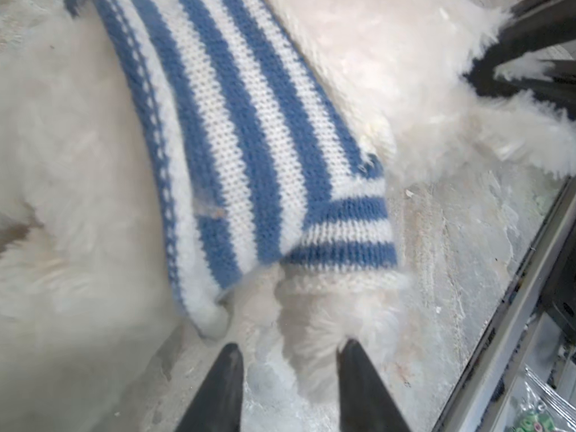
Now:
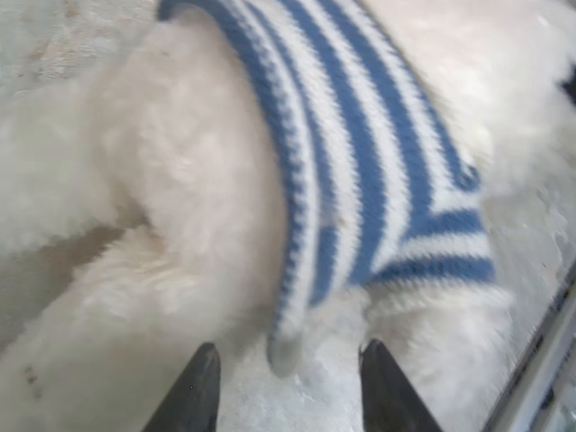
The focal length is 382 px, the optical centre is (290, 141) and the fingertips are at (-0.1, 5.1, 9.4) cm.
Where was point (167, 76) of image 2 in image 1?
[51, 71]
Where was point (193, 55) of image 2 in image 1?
[81, 49]
